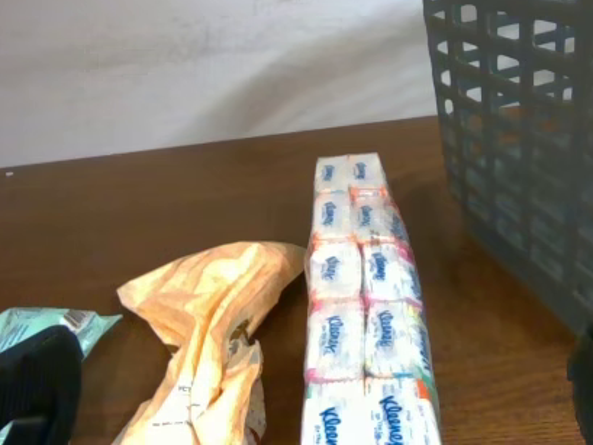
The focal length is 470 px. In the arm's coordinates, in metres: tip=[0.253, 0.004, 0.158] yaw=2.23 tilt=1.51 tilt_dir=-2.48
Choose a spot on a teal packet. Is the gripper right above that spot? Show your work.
Teal packet: at (18, 322)
Where the gripper would land: below the image
Error right in the image ≈ -0.230 m
Error up in the image ≈ 0.155 m
Image right, in the arm's axes = (cos(yaw), sin(yaw)) = (cos(2.23), sin(2.23)) = (-0.612, 0.790)
Image up, in the arm's axes = (-sin(yaw), cos(yaw)) = (-0.790, -0.612)
Move = error right * image right + error up * image up = -0.230 * (-0.612, 0.790) + 0.155 * (-0.790, -0.612) = (0.018, -0.277) m
New position = tip + move = (0.253, 0.004) + (0.018, -0.277) = (0.271, -0.273) m
Length of the move = sqrt(0.018^2 + (-0.277)^2) = 0.278 m
Lined up (within 0.02 m)? 0.278 >= 0.02, so no
